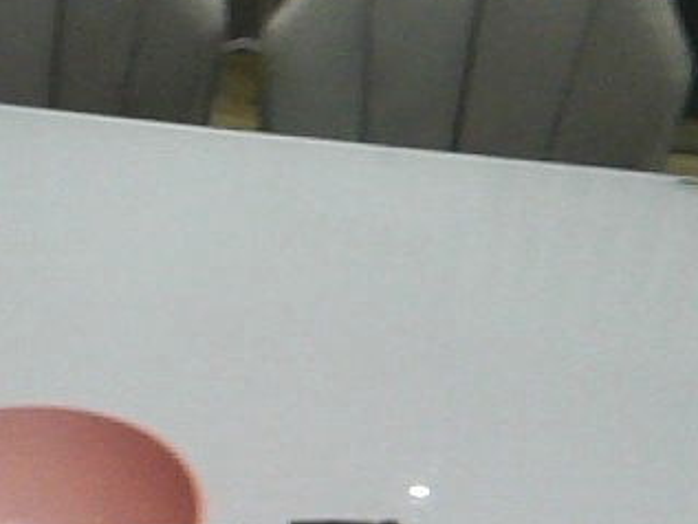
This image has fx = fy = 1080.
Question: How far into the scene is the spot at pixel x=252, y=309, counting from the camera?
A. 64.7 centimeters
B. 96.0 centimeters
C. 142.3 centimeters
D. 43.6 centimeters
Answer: A

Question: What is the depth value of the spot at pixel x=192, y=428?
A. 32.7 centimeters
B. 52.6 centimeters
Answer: B

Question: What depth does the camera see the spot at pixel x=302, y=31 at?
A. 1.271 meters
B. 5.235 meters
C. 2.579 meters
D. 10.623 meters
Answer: A

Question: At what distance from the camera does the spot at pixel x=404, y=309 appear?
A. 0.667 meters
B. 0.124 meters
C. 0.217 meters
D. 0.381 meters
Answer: A

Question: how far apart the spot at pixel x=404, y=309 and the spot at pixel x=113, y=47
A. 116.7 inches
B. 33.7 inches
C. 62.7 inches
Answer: B

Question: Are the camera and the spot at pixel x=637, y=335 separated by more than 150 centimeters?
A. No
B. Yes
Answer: A

